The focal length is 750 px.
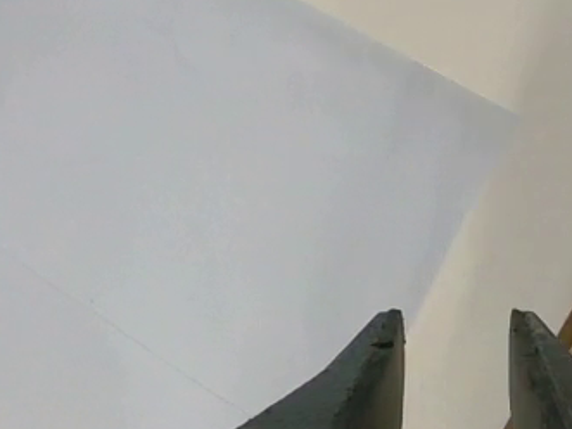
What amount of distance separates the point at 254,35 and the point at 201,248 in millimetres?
74

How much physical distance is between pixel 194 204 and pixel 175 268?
0.078ft

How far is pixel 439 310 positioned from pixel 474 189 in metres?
0.040

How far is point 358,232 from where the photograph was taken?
24.4cm

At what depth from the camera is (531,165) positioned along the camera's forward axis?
217 millimetres

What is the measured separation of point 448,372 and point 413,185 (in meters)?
0.061

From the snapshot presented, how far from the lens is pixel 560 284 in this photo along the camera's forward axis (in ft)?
0.704

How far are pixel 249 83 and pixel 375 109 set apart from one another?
0.045 meters

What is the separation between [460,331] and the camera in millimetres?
230

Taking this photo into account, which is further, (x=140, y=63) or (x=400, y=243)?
(x=140, y=63)

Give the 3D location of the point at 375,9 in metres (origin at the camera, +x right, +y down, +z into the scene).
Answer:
(0.029, -0.065, 0.237)

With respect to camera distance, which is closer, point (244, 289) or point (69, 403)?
point (244, 289)

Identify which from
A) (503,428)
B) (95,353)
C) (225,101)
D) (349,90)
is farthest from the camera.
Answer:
(95,353)

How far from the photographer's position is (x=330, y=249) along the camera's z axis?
0.815 feet

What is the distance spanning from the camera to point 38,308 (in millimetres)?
303

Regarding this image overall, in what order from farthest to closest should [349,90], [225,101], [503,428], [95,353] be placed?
1. [95,353]
2. [225,101]
3. [349,90]
4. [503,428]

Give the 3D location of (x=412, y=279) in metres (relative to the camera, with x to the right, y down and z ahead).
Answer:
(0.041, 0.021, 0.236)

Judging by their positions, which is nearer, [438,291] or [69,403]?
[438,291]

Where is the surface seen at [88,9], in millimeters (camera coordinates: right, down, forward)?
(-66, -71, 286)

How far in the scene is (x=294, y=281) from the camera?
0.255 metres

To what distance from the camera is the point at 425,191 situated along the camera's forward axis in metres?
0.233

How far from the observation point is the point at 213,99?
0.265 m

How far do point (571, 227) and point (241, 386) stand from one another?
126 millimetres
